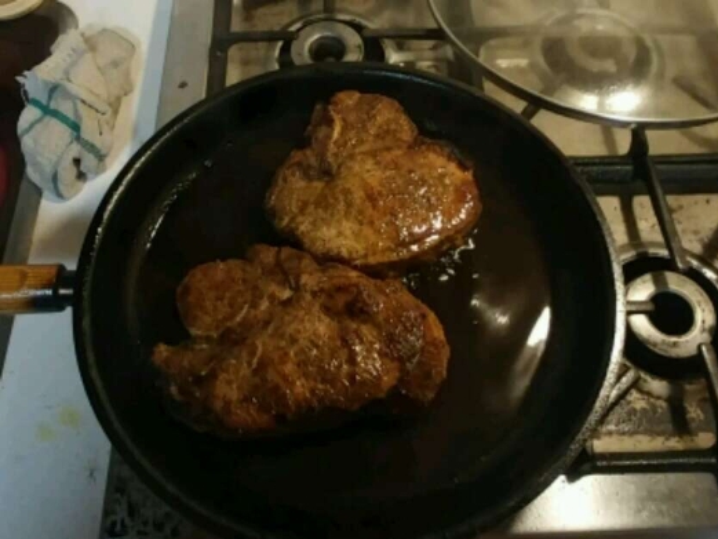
<question>What distance separates the point at x=261, y=102 from the camera? In cm, please. Roughly is fine.</question>
<answer>92 cm</answer>
<question>200 cm — is the white and blue kitchen towel closer than that to the camera?</question>
<answer>Yes</answer>
<question>Estimate the camera's range to the point at x=292, y=184. In cm, please. Roughly is fine.</question>
<answer>88 cm</answer>
